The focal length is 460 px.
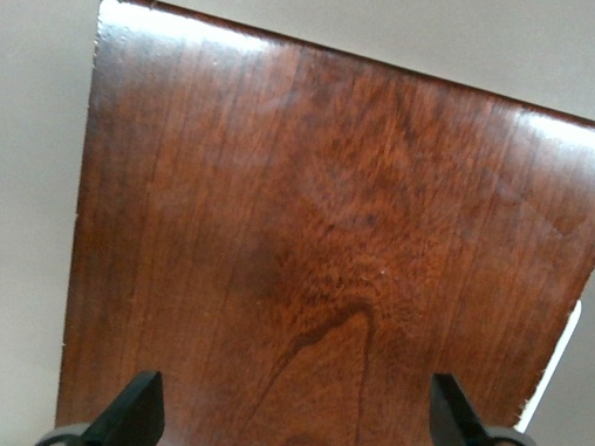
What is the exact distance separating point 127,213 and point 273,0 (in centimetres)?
25.7

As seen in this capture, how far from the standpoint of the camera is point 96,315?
25.9cm

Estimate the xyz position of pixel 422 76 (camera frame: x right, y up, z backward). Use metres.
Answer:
(0.056, 0.066, -0.201)

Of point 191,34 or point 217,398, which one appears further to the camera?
point 217,398

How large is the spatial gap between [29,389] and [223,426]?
0.414 m

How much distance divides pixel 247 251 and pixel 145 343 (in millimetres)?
84

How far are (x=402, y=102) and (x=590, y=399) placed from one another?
42.0cm

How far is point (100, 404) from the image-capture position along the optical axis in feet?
0.905

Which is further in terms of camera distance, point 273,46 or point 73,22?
point 73,22

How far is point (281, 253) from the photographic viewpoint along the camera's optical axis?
0.231 m

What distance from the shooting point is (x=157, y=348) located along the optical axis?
0.259m

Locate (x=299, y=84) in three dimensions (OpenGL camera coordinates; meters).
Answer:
(0.001, 0.063, -0.209)

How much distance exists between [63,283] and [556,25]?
54.7cm

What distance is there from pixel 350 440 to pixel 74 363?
0.166 metres

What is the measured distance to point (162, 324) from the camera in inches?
10.00

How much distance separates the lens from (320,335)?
0.787 ft

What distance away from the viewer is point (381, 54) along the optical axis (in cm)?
39.4

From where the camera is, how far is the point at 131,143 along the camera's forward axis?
0.752ft

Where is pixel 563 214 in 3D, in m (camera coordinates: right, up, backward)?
(0.124, 0.004, -0.203)

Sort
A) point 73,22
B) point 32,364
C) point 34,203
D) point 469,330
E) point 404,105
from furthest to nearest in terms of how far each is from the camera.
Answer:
point 32,364
point 34,203
point 73,22
point 469,330
point 404,105

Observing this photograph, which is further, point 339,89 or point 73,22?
point 73,22

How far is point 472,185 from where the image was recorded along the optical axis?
207 mm

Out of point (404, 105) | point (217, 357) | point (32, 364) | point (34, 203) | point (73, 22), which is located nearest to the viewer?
point (404, 105)
